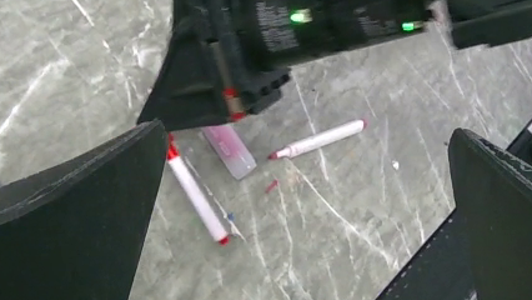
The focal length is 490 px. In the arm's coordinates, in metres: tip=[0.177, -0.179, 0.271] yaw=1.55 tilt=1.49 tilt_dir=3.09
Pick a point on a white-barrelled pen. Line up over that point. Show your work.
White-barrelled pen: pixel (355, 126)
Where the gripper would land: (155, 289)
Error right in the picture ~ 0.158 m
Error up in the picture ~ 0.165 m
Picture right, in the arm's axes = (cos(yaw), sin(yaw)) = (cos(1.55), sin(1.55)) = (0.021, 1.000)
Picture up, in the arm's axes = (-sin(yaw), cos(yaw)) = (-1.000, 0.021)
Move = error right * picture right + error up * picture up = 0.158 * (0.021, 1.000) + 0.165 * (-1.000, 0.021) = (-0.162, 0.161) m
Target = tip + move = (0.177, -0.179) + (-0.162, 0.161) = (0.015, -0.018) m
Length of the move = sqrt((-0.162)**2 + 0.161**2) = 0.228 m
Lined up to begin with (within 0.02 m)? 0.228 >= 0.02, so no
